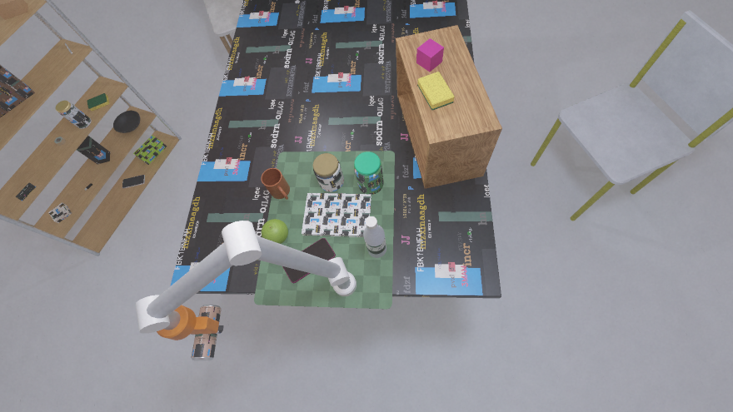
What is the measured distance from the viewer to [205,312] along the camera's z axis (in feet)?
3.151

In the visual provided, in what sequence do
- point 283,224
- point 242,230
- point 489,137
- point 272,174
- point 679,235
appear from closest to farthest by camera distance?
point 242,230 < point 489,137 < point 283,224 < point 272,174 < point 679,235

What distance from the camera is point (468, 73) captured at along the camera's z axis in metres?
1.083

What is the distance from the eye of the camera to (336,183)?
48.11 inches

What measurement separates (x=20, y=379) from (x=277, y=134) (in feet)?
6.370

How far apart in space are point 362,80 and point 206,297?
55.88 inches

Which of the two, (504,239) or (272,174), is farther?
(504,239)

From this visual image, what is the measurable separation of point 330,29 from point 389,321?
1.407m

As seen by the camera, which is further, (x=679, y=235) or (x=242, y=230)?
(x=679, y=235)

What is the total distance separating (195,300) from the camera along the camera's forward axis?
199.8 cm

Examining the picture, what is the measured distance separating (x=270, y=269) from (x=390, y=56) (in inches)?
38.06

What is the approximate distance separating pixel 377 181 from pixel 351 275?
30.9 cm

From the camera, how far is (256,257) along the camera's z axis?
0.632 metres

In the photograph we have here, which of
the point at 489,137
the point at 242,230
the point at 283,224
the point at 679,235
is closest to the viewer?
the point at 242,230

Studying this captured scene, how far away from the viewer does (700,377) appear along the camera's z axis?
163.6 centimetres

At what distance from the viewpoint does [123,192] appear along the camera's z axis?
232.4cm

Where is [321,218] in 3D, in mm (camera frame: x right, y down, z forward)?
(-150, 41, 1211)

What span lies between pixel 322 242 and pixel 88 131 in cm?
155.6

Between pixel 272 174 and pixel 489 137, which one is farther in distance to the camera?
pixel 272 174

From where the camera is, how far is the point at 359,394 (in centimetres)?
173.7

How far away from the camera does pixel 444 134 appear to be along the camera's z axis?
100.3 centimetres

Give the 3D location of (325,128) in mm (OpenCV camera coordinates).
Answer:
(-156, -291, 1378)

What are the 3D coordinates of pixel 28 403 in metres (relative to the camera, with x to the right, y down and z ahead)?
(-1.703, 0.994, 1.859)
